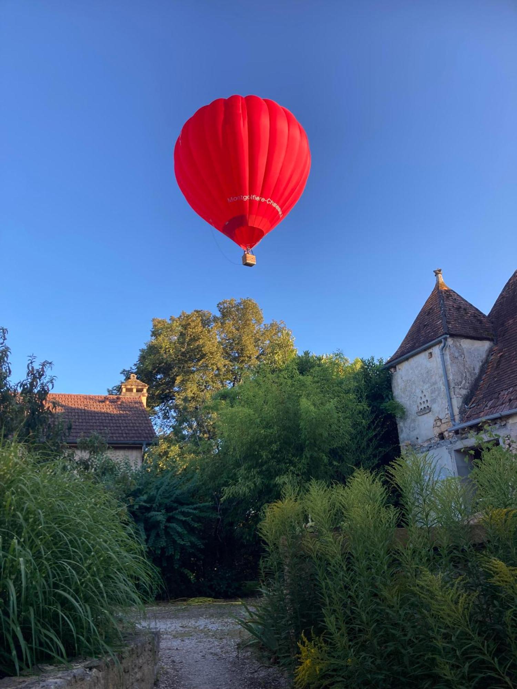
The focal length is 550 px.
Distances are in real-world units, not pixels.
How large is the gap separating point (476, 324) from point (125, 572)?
484 inches

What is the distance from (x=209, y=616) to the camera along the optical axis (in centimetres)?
870

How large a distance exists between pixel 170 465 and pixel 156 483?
146 centimetres

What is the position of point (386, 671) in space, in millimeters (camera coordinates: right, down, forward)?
(725, 1847, 3096)

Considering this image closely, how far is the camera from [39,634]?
3.00 m

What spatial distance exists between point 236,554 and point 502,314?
30.5 ft

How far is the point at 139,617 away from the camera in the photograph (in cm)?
425

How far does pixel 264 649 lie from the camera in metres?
5.37

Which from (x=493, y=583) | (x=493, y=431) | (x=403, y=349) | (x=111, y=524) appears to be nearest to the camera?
(x=493, y=583)

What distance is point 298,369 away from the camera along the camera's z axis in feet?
59.4

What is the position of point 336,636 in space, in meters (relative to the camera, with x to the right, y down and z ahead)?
(0.46, 1.70, 3.18)

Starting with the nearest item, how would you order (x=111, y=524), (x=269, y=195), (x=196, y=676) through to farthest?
1. (x=111, y=524)
2. (x=196, y=676)
3. (x=269, y=195)

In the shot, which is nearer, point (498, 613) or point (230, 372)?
point (498, 613)

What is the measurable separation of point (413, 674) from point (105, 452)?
8.38 m

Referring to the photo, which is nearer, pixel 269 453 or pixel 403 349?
pixel 269 453

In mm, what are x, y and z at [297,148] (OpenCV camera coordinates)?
(712, -3574, 9977)

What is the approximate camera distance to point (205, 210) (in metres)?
10.2

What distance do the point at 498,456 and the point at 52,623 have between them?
308 centimetres

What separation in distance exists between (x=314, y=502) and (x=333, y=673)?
1173 mm

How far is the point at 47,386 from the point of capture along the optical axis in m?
9.22

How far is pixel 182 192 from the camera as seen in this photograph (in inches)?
413

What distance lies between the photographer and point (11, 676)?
9.12ft

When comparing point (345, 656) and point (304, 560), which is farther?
point (304, 560)
